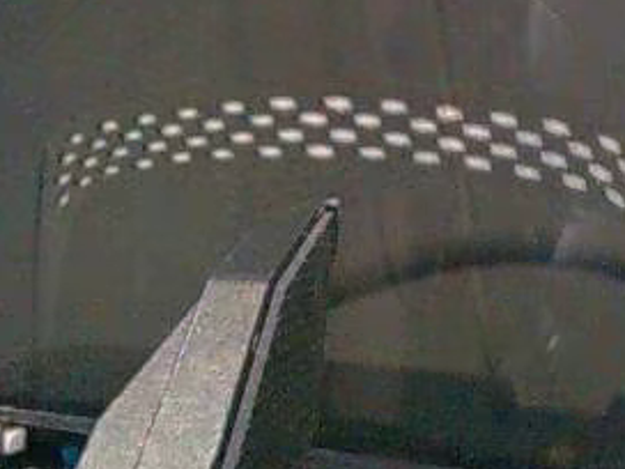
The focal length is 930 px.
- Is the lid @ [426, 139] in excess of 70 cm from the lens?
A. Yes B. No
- B.
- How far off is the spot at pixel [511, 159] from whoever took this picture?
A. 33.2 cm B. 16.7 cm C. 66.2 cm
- A.
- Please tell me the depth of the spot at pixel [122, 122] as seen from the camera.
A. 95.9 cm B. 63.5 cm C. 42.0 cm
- C.
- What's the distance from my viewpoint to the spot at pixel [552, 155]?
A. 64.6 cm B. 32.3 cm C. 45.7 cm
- B.
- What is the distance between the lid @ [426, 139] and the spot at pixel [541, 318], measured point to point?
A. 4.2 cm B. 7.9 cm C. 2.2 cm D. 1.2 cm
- B.
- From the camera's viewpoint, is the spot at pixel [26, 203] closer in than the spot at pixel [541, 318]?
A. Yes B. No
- B.
